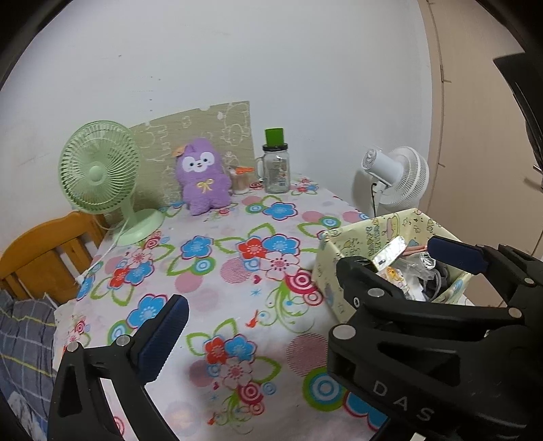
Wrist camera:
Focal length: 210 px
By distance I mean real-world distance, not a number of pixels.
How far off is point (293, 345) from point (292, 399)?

7.1 centimetres.

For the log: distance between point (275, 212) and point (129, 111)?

53.6 centimetres.

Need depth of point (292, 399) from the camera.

17.7 centimetres.

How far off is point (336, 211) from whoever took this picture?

49.2 centimetres.

